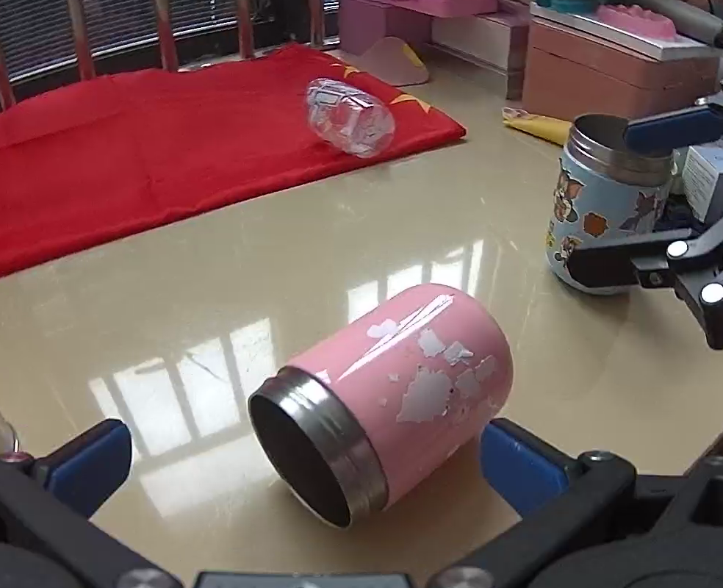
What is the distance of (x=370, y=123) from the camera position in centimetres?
51.5

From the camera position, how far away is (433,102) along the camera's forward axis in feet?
2.22

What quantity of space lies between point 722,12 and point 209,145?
76.0 centimetres

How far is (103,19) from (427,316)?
0.77 m

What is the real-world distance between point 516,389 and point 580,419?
4.4cm

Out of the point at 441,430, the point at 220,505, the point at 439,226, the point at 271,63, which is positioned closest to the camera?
the point at 441,430

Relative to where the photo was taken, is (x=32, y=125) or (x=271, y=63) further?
(x=271, y=63)

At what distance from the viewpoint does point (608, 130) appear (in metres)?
0.36

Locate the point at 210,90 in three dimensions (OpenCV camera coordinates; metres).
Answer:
(-0.187, -0.259, 0.642)

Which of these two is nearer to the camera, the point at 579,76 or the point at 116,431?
the point at 116,431

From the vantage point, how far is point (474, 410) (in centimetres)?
23.2

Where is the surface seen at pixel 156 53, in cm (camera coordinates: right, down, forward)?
(-32.0, -38.5, 76.9)

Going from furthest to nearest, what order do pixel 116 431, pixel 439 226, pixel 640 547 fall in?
pixel 439 226, pixel 116 431, pixel 640 547

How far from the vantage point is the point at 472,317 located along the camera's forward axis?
239 millimetres

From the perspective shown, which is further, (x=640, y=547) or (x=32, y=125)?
(x=32, y=125)

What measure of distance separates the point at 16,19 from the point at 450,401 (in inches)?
32.39

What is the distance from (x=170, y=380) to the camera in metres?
0.32

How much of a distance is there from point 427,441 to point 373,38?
737 mm

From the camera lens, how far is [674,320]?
1.201 ft

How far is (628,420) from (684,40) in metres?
0.49

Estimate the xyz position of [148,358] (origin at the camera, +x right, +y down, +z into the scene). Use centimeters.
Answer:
(-13.8, 4.2, 33.5)

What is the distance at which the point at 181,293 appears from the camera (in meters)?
0.39

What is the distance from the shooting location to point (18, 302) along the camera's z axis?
374 mm
